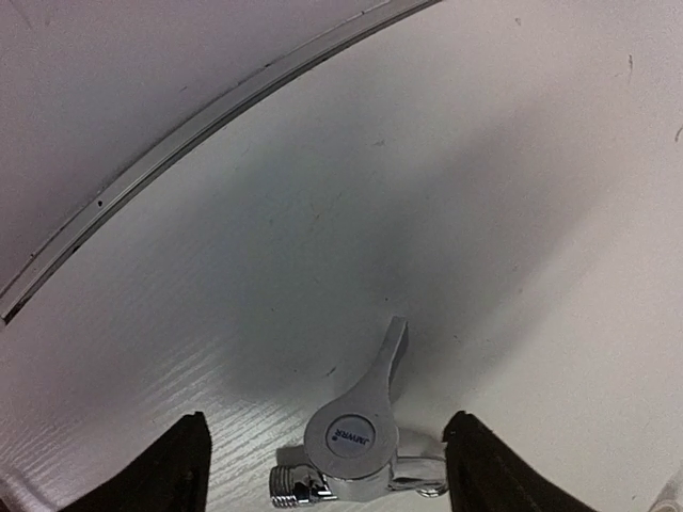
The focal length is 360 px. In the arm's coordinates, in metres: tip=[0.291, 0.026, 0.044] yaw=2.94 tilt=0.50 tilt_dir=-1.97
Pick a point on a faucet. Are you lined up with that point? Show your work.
Faucet: pixel (361, 440)
Where the gripper would land: (332, 426)
Error right in the image ≈ 0.008 m
Error up in the image ≈ -0.004 m
Image right, in the arm's axes = (cos(yaw), sin(yaw)) = (cos(2.94), sin(2.94)) = (-0.980, 0.200)
Image up, in the arm's axes = (-sin(yaw), cos(yaw)) = (-0.200, -0.980)
Move = error right × image right + error up × image up = 0.008 × (-0.980, 0.200) + (-0.004) × (-0.200, -0.980) = (-0.007, 0.006) m
New position = tip + move = (0.291, 0.026) + (-0.007, 0.006) = (0.284, 0.032) m
Length of the move = √((-0.007)² + 0.006²) = 0.009 m
Lined up (within 0.02 m)? 0.009 < 0.02, so yes
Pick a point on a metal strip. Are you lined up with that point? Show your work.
Metal strip: pixel (192, 133)
Where the gripper would land: (332, 426)
Error right in the image ≈ -0.058 m
Error up in the image ≈ 0.108 m
Image right, in the arm's axes = (cos(yaw), sin(yaw)) = (cos(2.94), sin(2.94)) = (-0.980, 0.200)
Image up, in the arm's axes = (-sin(yaw), cos(yaw)) = (-0.200, -0.980)
Move = error right × image right + error up × image up = -0.058 × (-0.980, 0.200) + 0.108 × (-0.200, -0.980) = (0.035, -0.117) m
New position = tip + move = (0.291, 0.026) + (0.035, -0.117) = (0.326, -0.091) m
Length of the move = √(0.035² + (-0.117)²) = 0.122 m
Lined up (within 0.02 m)? 0.122 ≥ 0.02, so no
